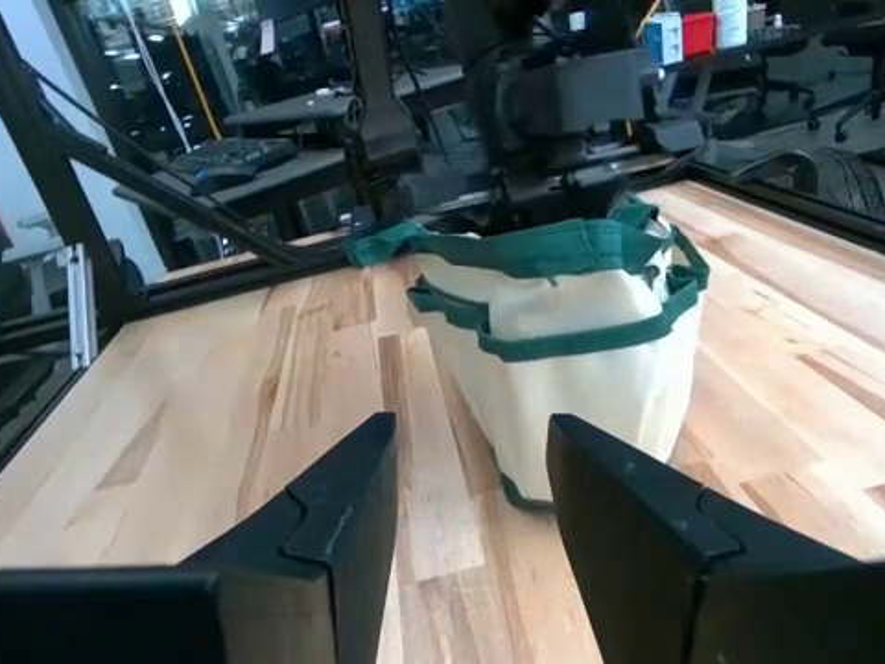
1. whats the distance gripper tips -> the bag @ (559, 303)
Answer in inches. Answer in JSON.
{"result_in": 5.6}
